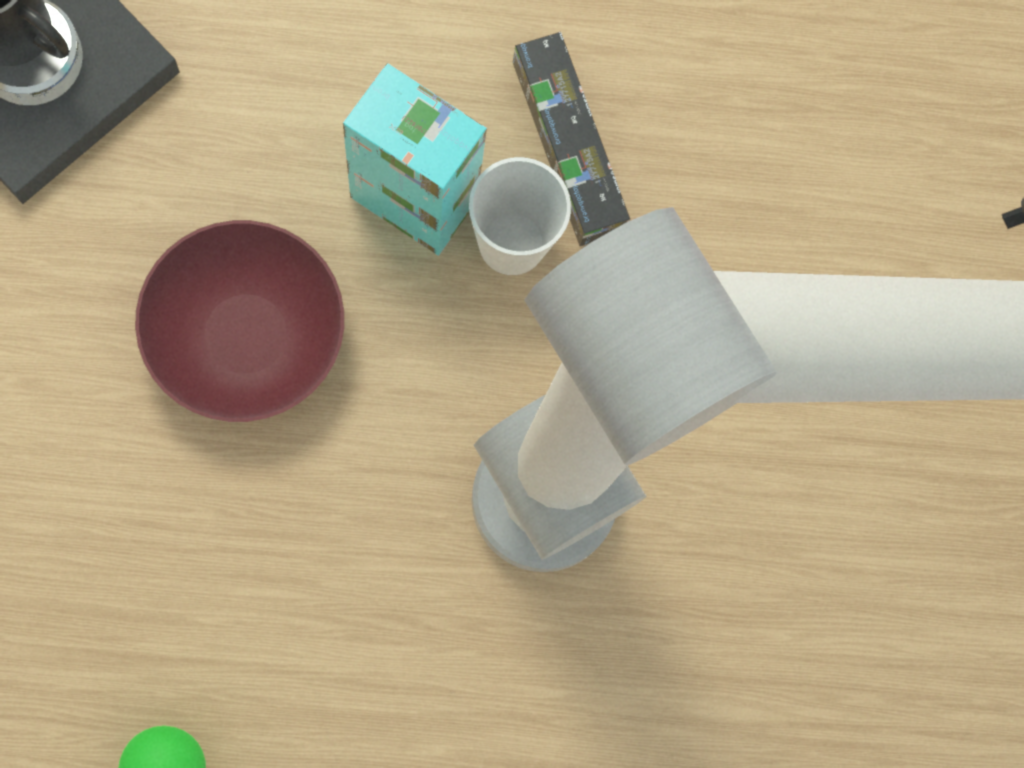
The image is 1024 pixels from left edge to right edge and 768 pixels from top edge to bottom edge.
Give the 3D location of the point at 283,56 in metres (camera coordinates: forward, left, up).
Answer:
(1.495, 0.197, 0.283)

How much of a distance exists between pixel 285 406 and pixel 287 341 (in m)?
0.077

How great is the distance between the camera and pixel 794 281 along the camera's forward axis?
2.950ft

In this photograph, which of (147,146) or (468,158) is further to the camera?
(147,146)

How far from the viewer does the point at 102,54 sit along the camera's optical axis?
145.3 centimetres

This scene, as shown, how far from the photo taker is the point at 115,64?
1452 mm

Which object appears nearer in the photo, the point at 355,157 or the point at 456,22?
the point at 355,157

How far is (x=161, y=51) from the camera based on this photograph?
57.36 inches

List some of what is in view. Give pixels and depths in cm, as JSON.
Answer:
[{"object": "bowl", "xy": [239, 321], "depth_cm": 144.2}, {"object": "cup", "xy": [518, 213], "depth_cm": 147.4}]

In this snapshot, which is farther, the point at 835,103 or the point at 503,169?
the point at 835,103

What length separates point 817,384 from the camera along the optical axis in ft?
2.949

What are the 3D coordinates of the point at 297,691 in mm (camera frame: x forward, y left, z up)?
(1388, 172, -246)

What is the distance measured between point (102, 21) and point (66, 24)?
4.5cm

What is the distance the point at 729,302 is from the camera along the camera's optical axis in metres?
0.858

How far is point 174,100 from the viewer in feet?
4.860

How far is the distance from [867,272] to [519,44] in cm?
35.6

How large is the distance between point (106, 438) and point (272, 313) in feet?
0.558

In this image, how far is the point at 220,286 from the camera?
144.5 cm
